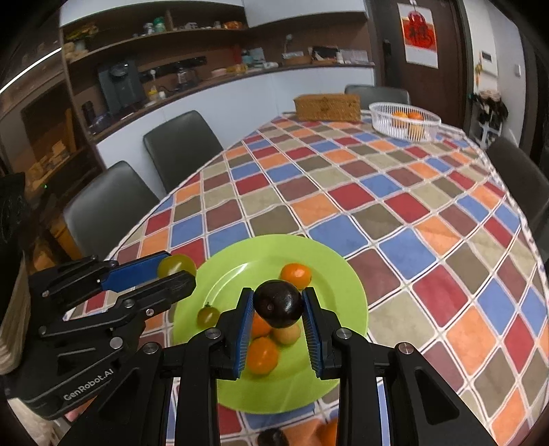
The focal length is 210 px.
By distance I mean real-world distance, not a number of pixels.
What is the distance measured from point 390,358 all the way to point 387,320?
0.513 feet

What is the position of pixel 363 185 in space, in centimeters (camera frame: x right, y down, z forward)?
(16.5, -9.8, 37.6)

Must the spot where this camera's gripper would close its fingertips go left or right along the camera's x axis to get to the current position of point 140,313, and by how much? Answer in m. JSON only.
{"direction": "left", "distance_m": 0.072}

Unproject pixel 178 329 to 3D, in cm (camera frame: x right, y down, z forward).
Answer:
(-11.6, 10.9, 21.2)

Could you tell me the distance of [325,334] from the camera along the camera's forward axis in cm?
8.0

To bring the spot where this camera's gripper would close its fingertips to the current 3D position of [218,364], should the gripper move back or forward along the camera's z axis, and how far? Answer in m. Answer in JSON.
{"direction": "back", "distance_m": 0.064}

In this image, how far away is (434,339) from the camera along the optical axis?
0.164 m

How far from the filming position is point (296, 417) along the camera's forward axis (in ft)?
0.476

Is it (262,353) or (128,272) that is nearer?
(128,272)

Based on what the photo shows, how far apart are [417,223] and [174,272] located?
33.4cm

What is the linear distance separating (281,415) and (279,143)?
64.1 centimetres

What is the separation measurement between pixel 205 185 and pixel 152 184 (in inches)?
23.88

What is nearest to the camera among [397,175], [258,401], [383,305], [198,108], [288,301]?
[288,301]

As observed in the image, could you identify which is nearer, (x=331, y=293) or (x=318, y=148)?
(x=331, y=293)

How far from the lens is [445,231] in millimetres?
261

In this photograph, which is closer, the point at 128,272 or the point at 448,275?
the point at 128,272

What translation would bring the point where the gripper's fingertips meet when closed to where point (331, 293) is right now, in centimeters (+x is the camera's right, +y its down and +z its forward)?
(5.9, 2.6, 9.5)

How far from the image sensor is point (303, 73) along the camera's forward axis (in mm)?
1391

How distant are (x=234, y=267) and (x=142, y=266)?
0.150 meters

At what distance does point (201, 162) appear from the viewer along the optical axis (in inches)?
38.61

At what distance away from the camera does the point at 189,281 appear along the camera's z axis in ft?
0.414

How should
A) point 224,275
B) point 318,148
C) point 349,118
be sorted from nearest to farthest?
point 224,275
point 318,148
point 349,118

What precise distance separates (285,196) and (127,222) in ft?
2.155

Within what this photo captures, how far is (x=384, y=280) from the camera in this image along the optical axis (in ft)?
0.763

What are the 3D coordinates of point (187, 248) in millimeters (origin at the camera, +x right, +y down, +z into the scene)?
(-154, 20, 338)

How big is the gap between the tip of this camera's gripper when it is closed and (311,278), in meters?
0.125

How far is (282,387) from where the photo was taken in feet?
0.522
